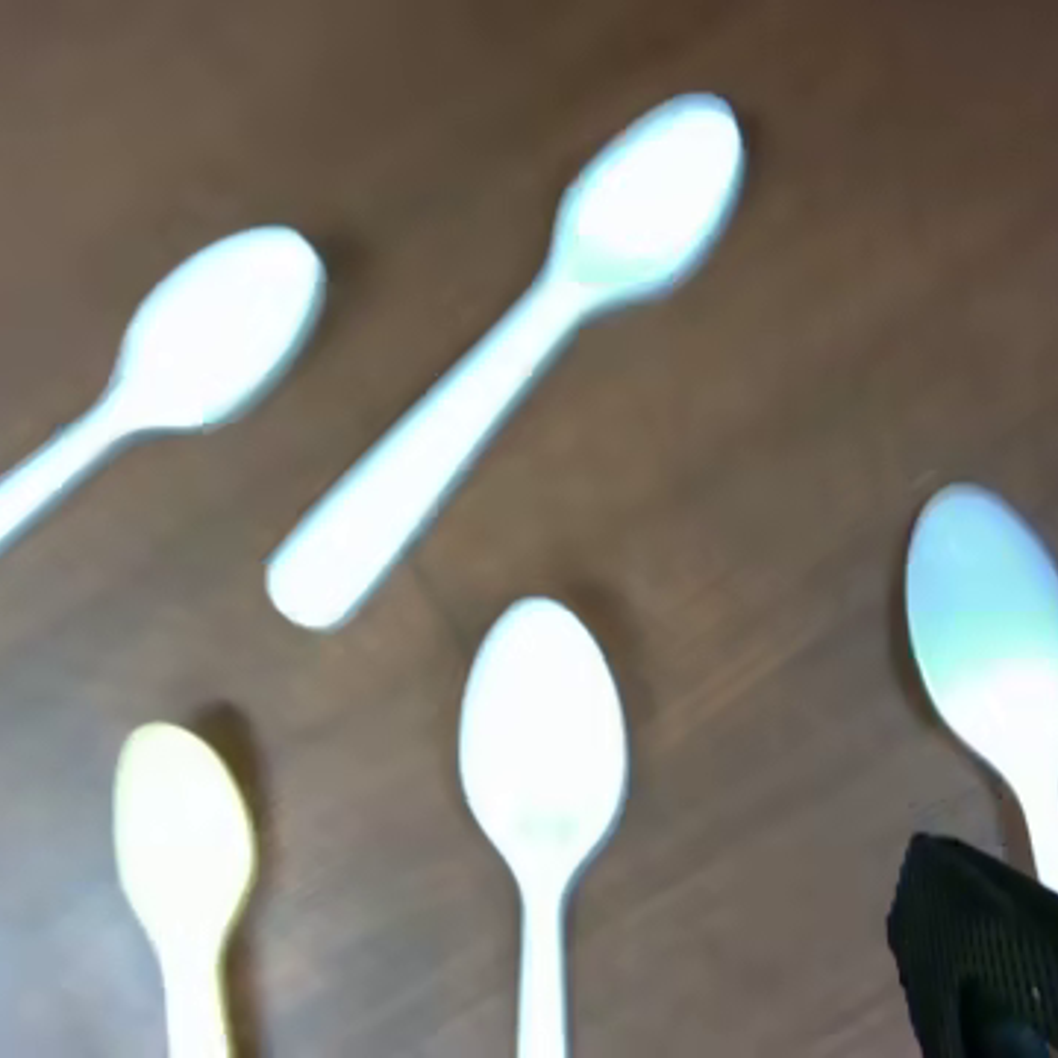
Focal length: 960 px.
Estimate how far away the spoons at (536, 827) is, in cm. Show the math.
Physical size: about 3.1 cm
Endpoints: (480, 827), (612, 827)
Apparent size = 612 - 480 = 132 px
Depth = focal length * physical size / apparent size = 960 * 3.1 / 132 = 22.5 cm
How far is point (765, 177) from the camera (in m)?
0.241
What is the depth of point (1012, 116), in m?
0.232
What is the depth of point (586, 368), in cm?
24.3
